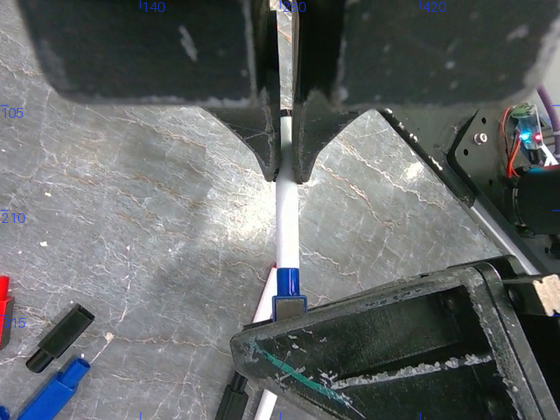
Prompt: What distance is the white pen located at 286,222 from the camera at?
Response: As far as I can tell, the white pen located at 286,222 is 13.7 centimetres from the camera.

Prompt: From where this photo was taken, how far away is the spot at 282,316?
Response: The spot at 282,316 sits 12.3 centimetres from the camera.

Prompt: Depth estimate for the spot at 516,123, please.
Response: The spot at 516,123 has a depth from the camera of 32.6 centimetres.

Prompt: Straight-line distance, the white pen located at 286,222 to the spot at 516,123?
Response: Taking depth into account, the white pen located at 286,222 and the spot at 516,123 are 30.7 centimetres apart.

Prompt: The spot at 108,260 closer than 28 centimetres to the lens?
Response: yes

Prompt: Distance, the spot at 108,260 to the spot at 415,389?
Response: Between the spot at 108,260 and the spot at 415,389, the distance is 16.3 centimetres.

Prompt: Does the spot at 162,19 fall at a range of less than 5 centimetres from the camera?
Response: yes

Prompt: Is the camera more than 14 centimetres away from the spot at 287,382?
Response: no

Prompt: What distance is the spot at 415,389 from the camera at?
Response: The z-distance from the camera to the spot at 415,389 is 10.6 centimetres.

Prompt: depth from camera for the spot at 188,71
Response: The photo places the spot at 188,71 at a depth of 3.3 centimetres.

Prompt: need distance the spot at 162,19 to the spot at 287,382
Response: The spot at 162,19 and the spot at 287,382 sit about 11.0 centimetres from each other.

